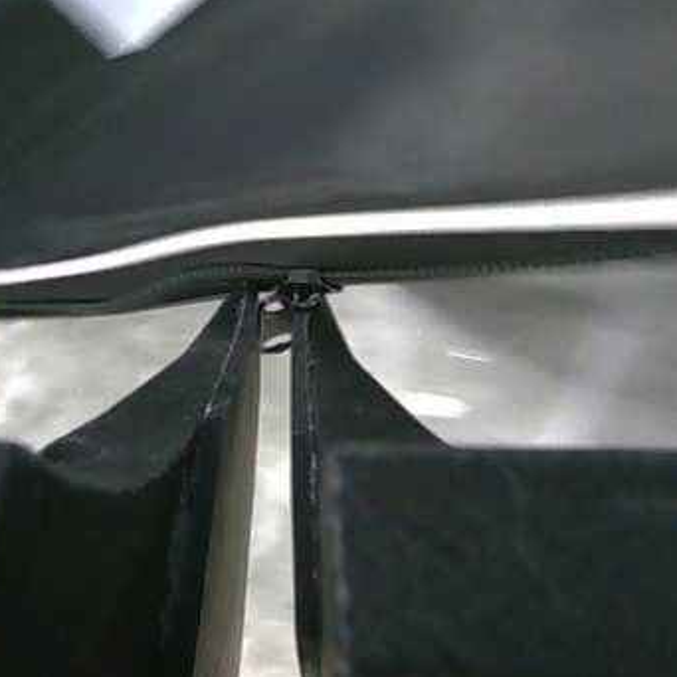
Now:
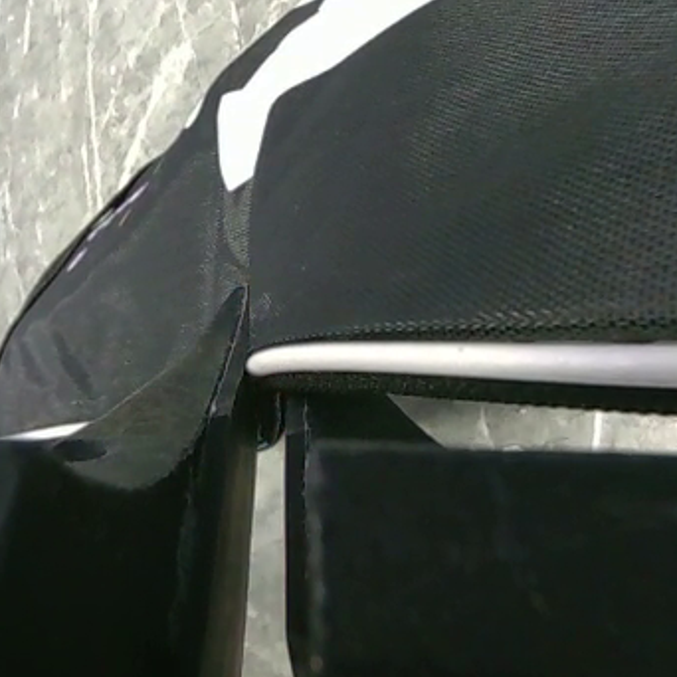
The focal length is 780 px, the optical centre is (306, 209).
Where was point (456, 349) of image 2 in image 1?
moved
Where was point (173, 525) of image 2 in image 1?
on the gripper
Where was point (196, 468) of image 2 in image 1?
on the gripper
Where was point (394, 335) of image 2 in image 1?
moved
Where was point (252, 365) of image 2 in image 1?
moved
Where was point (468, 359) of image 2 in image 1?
moved
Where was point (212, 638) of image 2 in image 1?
on the gripper
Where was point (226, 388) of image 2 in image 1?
on the gripper
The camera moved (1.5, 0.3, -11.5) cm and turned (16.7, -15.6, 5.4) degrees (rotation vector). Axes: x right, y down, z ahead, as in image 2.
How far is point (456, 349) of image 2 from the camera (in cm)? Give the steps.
Match in image 1: it moved, so can't triangulate
Depth ≈ 8.0 cm
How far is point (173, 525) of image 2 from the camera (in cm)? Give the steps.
Match in image 1: it moves with the camera, so can't triangulate
Depth ≈ 5.0 cm
